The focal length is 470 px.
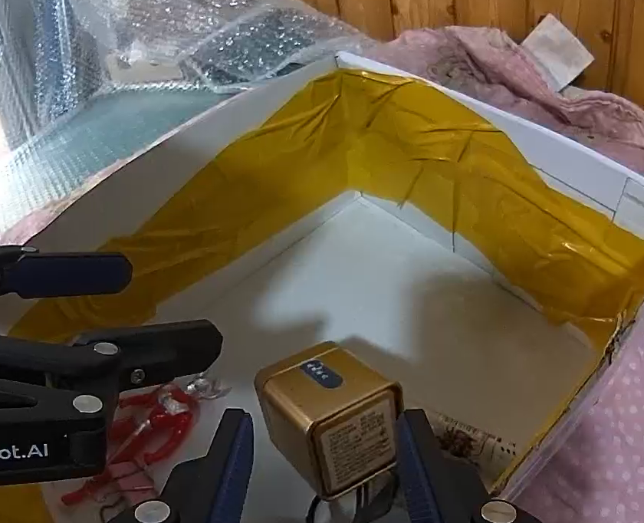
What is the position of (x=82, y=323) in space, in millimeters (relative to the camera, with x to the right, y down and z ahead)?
(-140, 34, 249)

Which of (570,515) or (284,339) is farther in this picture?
(284,339)

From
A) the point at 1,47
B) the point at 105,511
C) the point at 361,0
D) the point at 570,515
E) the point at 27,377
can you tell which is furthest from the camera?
the point at 1,47

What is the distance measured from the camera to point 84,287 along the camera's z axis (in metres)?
0.188

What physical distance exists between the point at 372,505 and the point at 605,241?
166 millimetres

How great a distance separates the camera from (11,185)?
57.7 cm

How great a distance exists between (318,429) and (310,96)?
19.8cm

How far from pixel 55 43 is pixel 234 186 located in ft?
2.555

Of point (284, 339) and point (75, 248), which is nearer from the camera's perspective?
point (75, 248)

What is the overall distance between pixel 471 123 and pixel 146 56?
0.613 metres

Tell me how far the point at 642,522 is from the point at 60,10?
108.4 centimetres

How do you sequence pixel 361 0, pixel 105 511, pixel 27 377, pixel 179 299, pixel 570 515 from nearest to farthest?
pixel 27 377 < pixel 570 515 < pixel 105 511 < pixel 179 299 < pixel 361 0

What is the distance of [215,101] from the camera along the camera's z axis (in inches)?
23.77

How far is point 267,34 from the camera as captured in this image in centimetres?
54.3

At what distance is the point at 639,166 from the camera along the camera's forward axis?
337 mm

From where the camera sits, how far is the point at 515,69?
406 mm

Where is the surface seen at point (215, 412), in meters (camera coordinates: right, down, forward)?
(-0.061, 0.086, 0.255)

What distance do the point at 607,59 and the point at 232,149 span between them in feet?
1.194

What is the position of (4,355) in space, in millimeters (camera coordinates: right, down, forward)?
(-82, 23, 100)

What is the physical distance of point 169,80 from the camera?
2.169 ft

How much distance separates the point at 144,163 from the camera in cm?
23.3

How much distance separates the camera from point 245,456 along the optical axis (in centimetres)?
10.6

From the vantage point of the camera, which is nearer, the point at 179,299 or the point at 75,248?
the point at 75,248
